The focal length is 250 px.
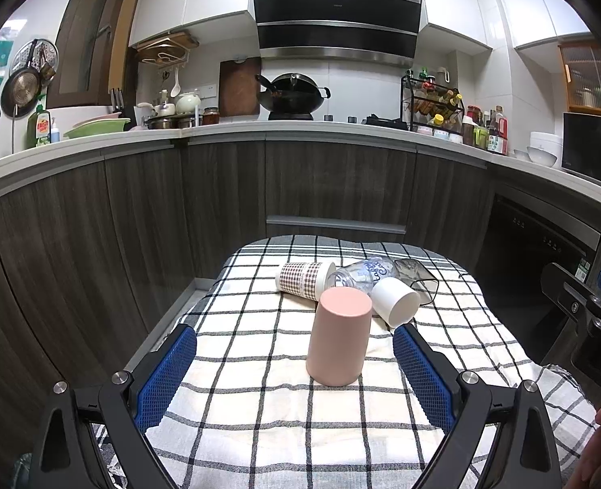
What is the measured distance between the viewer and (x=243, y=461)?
0.531 feet

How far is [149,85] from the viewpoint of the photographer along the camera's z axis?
112.3 centimetres

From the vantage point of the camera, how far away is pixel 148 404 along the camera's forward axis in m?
0.057

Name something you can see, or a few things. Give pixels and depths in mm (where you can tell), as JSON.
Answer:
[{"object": "checked cloth", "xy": [257, 427], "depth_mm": 202}, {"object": "checked paper cup", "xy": [303, 279], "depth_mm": 398}, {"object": "clear printed glass", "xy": [361, 275]}, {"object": "white cup", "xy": [396, 306], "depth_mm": 336}, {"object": "pink cup", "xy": [339, 336], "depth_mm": 234}, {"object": "smoky clear container", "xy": [416, 275]}]

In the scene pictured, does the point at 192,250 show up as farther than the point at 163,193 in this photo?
Yes

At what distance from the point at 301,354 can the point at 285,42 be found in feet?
4.806

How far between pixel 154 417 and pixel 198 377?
0.234 meters

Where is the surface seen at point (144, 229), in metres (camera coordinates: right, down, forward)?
(-0.552, -0.057, 0.747)

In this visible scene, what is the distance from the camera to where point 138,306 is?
72.3 centimetres

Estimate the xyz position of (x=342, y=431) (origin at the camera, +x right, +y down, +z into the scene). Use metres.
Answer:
(0.045, 0.192, 0.200)

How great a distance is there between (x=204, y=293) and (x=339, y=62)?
58.93 inches

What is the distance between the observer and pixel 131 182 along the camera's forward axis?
649mm

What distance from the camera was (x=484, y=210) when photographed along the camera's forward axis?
0.839m

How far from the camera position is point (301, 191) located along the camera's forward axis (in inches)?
37.32

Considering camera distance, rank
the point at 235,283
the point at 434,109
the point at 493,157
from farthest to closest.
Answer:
the point at 434,109
the point at 493,157
the point at 235,283

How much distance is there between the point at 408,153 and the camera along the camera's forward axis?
82.4cm

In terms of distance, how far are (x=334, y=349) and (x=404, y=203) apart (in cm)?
81.3

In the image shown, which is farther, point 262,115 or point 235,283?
point 262,115
